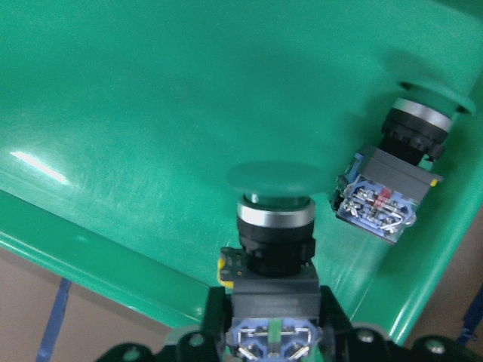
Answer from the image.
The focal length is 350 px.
horizontal and vertical fingertip correction for the green tray at <136, 105>:
76 millimetres left, 96 millimetres up
distance from camera to the held green button at <273, 215>:
133 millimetres
remaining fingertip advance to the green tray at <136, 105>:
61 millimetres
